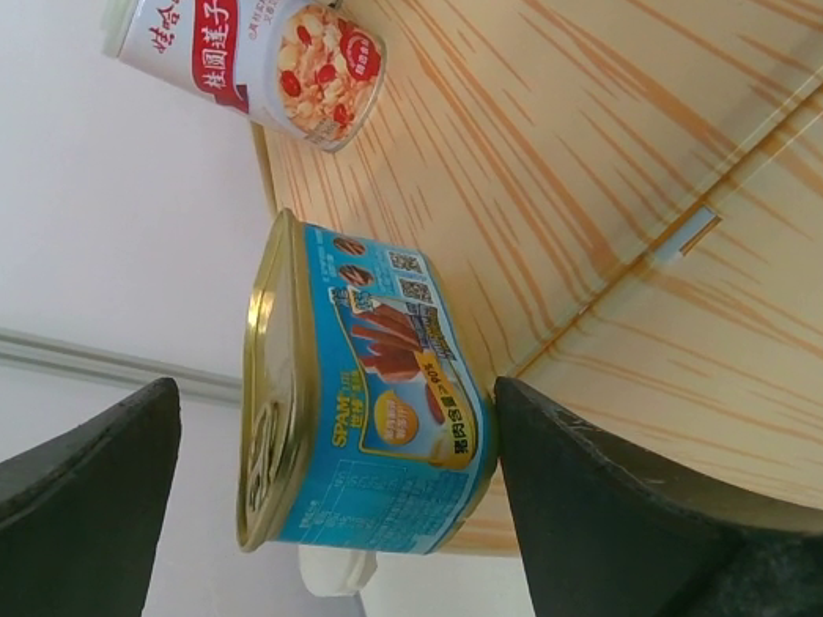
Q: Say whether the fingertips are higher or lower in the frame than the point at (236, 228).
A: lower
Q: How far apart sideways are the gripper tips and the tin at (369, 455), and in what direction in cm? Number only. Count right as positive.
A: 0.7
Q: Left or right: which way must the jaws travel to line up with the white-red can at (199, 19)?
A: left
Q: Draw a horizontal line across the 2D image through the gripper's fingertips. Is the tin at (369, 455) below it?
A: yes
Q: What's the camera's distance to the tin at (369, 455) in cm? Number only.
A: 13.1
